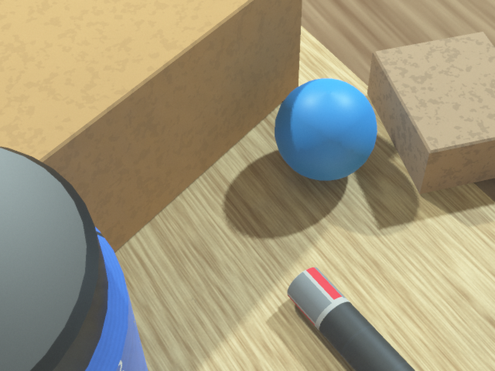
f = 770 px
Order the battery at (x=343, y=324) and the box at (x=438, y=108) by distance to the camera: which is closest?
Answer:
the battery
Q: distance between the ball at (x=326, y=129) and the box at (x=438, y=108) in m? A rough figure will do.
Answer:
roughly 0.05 metres
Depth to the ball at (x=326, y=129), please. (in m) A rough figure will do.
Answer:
roughly 0.28 metres
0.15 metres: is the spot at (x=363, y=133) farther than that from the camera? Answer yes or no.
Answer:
yes
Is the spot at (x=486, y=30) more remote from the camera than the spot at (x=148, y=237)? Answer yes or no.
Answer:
yes
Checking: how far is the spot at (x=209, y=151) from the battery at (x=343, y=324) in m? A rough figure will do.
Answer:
roughly 0.09 metres
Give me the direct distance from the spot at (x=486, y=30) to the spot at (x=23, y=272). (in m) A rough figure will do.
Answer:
roughly 0.29 metres
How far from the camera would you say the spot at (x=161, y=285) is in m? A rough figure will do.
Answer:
roughly 0.28 metres
